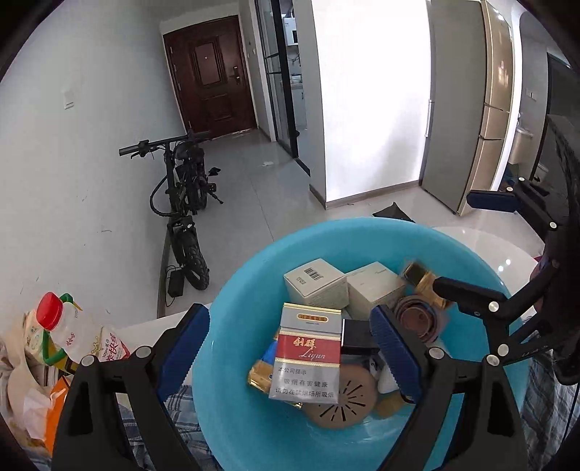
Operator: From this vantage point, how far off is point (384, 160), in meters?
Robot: 1.511
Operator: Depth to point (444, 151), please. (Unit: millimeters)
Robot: 1311
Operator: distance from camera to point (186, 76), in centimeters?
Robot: 248.8
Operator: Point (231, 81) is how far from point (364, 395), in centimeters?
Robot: 396.9
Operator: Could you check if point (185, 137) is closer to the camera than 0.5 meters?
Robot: no
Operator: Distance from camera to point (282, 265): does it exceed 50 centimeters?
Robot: no
